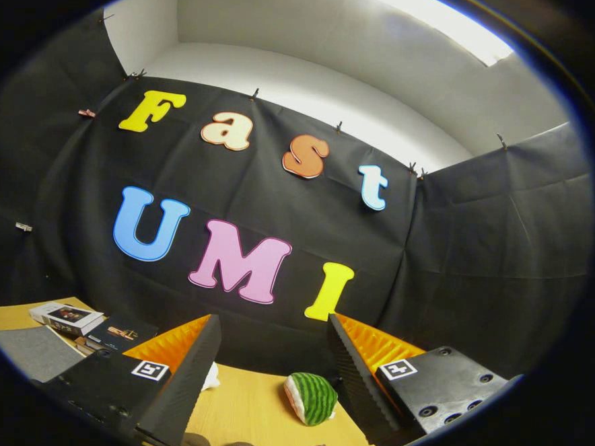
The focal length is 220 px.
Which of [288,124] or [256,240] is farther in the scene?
[288,124]

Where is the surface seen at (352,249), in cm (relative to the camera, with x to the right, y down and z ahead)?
(26.6, 14.4, 103.8)

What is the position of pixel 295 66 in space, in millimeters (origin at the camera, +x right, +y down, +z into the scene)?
(26, -1511, 1403)

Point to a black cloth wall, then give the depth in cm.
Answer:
[448,245], 90.7 cm

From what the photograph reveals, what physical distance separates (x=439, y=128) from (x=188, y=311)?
279.4 centimetres

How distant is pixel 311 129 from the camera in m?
1.128

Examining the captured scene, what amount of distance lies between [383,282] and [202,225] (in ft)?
3.058

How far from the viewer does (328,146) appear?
1132 mm

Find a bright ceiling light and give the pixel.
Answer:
(435, 16)

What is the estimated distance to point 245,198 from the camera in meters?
0.919

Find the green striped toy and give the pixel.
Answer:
[312,398]

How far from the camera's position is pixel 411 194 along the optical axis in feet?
4.151

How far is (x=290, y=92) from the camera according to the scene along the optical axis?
1.276m

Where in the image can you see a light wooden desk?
(246, 406)

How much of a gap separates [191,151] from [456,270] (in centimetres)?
136.1

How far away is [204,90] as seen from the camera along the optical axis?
96.2cm

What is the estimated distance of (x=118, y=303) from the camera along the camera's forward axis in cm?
62.9

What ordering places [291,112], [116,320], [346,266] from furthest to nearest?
[291,112], [346,266], [116,320]

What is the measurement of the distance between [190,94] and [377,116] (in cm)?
136.1

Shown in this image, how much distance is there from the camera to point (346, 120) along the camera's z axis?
53.08 inches

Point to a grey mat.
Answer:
[37, 352]

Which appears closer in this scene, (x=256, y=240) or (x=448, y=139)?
(x=256, y=240)
